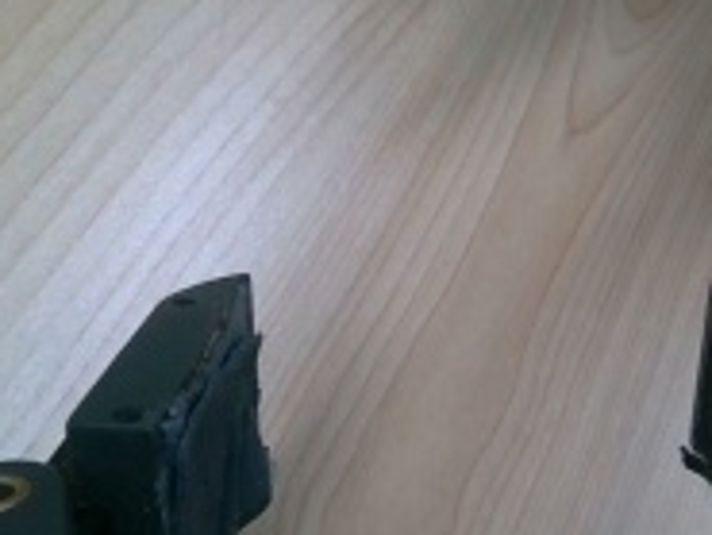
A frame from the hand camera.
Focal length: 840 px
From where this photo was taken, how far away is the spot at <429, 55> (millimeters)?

199 mm

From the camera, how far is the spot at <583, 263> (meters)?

0.182 m

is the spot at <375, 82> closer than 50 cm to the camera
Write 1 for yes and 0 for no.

1

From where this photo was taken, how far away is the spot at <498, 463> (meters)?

0.157 m

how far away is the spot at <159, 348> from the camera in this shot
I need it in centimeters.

8.6 cm

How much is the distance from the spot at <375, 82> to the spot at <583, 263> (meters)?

0.062 m

